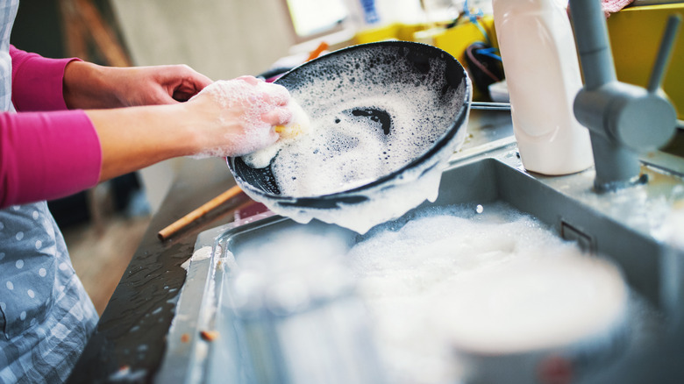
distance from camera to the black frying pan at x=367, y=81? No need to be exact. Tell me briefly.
0.68 m, roughly.
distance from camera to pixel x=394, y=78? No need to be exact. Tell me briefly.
0.66 m, roughly.
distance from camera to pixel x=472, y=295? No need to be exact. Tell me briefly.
0.56 m, roughly.
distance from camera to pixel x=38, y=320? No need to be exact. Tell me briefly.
0.71 m, roughly.
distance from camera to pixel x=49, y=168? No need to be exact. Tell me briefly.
0.47 m, roughly.
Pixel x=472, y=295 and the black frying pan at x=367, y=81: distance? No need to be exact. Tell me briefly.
roughly 0.27 m
